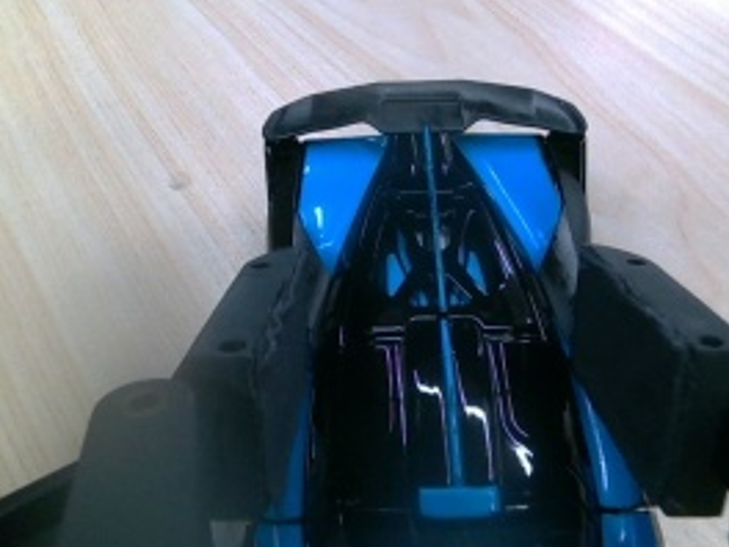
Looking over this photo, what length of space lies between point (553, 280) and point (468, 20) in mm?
125

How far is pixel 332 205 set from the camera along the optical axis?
118 millimetres

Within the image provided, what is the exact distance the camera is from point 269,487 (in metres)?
0.068

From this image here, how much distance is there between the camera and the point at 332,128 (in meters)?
0.129

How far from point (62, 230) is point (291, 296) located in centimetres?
10.4

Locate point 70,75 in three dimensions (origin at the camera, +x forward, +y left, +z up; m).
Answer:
(0.189, 0.092, 0.062)

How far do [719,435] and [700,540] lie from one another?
0.060 m

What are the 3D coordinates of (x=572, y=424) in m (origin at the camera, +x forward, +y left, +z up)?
(0.087, -0.030, -0.022)

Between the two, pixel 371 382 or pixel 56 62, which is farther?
pixel 56 62

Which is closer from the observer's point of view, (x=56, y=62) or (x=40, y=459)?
(x=40, y=459)

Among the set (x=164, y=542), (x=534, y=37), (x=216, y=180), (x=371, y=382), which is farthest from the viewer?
(x=534, y=37)

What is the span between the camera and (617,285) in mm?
77

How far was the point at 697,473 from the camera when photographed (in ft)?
0.218

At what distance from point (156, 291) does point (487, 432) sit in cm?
9.0

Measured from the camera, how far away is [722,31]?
18.5 centimetres

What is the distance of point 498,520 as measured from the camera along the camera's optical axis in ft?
0.279

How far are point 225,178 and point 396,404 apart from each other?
0.094 m

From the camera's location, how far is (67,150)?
17.2 cm

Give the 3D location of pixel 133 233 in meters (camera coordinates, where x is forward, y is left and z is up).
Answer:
(0.155, 0.059, 0.010)

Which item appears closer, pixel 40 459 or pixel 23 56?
pixel 40 459

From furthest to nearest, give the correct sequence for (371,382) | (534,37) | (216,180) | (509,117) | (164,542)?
(534,37), (216,180), (509,117), (371,382), (164,542)

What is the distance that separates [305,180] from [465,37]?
0.099m

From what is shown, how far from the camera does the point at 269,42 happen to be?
19.2cm
